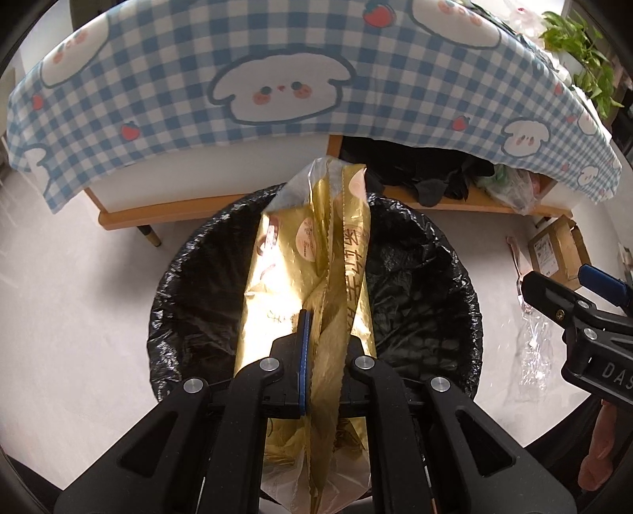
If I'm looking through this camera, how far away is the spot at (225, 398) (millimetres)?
68 millimetres

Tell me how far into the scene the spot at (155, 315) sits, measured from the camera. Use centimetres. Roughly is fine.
16 centimetres

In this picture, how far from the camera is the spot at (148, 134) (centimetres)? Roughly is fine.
18 centimetres

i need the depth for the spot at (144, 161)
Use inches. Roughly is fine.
10 inches

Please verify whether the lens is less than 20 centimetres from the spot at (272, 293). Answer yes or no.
Yes

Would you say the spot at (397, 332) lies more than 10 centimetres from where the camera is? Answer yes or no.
Yes

